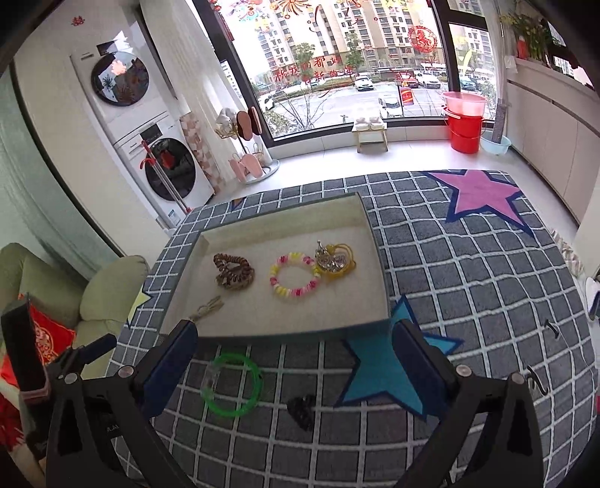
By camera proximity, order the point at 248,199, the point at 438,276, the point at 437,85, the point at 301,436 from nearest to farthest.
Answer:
the point at 301,436, the point at 438,276, the point at 248,199, the point at 437,85

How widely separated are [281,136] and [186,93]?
3.202 ft

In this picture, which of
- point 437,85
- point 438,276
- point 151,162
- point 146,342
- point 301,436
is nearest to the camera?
point 301,436

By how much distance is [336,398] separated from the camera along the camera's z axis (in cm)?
18.4

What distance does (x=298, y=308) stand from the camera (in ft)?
0.867

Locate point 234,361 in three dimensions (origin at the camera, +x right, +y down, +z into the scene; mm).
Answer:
(-68, 122, 243)

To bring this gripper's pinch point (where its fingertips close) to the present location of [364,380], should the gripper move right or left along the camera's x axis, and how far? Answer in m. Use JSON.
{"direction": "right", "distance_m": 0.066}

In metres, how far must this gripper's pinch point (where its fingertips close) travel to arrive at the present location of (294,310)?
0.137

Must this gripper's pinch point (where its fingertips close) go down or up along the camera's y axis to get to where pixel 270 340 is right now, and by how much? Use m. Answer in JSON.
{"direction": "down", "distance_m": 0.052}

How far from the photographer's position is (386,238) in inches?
11.65

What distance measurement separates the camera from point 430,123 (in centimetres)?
142.1

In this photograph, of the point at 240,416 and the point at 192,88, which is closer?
the point at 240,416

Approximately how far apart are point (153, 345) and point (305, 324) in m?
0.243

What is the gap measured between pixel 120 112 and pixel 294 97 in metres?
1.375

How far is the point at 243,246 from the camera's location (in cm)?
37.5

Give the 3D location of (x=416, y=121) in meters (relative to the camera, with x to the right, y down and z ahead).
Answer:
(1.003, -1.099, 1.455)

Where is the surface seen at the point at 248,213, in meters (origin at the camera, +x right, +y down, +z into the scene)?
(-0.090, -0.084, 0.448)

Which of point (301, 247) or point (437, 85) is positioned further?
point (437, 85)

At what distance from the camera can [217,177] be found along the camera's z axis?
1.891 meters

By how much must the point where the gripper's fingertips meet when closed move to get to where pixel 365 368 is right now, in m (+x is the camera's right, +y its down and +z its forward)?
(0.068, 0.071, 0.066)

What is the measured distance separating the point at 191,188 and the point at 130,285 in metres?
1.266

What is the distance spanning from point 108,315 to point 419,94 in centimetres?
232.1

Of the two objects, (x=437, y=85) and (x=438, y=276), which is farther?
(x=437, y=85)

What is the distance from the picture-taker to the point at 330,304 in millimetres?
255

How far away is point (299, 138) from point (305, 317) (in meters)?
1.944

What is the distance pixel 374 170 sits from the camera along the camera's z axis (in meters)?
1.428

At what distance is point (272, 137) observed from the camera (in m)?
1.938
